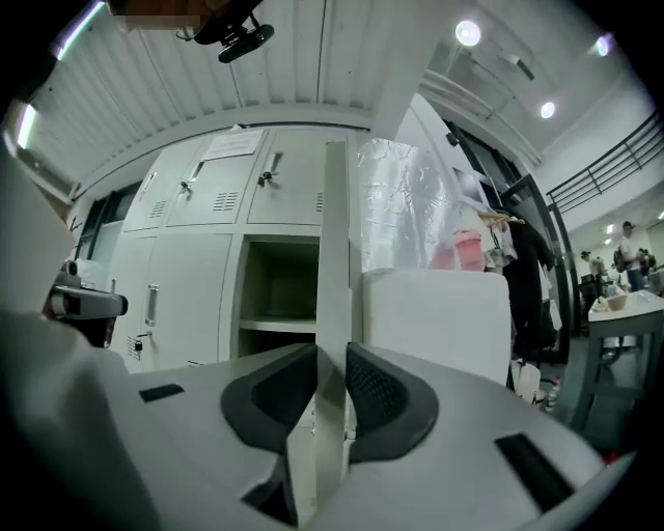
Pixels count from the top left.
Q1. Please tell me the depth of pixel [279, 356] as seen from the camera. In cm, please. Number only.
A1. 8.3

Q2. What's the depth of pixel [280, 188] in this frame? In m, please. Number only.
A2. 0.394

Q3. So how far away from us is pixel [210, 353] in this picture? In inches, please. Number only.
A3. 10.8

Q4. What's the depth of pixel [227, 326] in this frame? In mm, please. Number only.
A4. 296

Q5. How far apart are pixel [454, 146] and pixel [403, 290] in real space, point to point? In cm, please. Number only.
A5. 227.3

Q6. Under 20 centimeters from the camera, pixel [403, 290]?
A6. no

